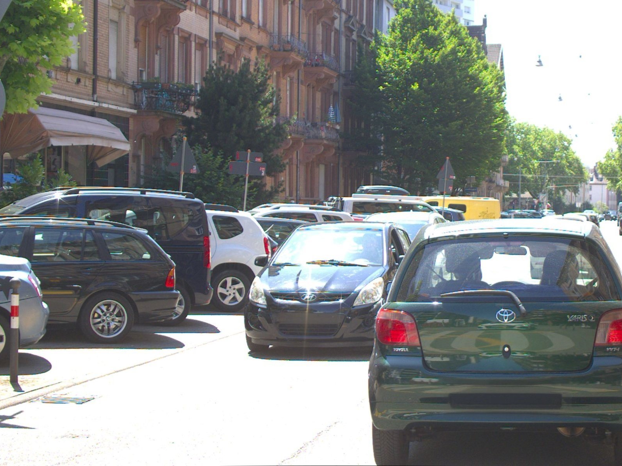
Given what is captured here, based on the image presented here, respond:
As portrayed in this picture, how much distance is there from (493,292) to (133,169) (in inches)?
1363

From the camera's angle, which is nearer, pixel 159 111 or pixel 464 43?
pixel 159 111

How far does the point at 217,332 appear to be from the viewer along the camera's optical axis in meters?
17.9

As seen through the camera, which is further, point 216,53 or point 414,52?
point 414,52

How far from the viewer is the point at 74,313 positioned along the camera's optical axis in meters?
13.6

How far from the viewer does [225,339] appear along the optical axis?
16963mm

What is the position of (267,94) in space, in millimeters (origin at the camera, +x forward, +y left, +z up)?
(44282, 1453, 4591)

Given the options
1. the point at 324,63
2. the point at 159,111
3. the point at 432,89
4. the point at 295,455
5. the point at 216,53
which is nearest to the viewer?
the point at 295,455

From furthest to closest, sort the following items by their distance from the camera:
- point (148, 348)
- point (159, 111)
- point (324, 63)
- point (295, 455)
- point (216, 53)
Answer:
1. point (324, 63)
2. point (216, 53)
3. point (159, 111)
4. point (148, 348)
5. point (295, 455)

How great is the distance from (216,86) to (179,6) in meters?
6.78

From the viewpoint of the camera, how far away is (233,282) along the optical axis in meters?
18.5

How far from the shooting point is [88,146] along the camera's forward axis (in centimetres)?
3472

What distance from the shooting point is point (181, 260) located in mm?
16275

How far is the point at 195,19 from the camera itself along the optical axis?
1773 inches

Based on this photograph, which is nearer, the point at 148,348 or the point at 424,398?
the point at 424,398

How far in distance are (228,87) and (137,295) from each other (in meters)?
29.1

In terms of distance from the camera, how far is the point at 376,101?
3007 inches

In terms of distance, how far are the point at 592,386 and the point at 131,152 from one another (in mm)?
33634

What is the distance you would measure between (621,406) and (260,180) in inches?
1461

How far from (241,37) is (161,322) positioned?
120 ft

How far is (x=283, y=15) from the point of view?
59796mm

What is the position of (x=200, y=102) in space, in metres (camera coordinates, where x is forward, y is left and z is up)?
(44.43, 3.70, 4.32)

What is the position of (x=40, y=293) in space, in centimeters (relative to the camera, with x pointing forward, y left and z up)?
(1334, 271, -60)
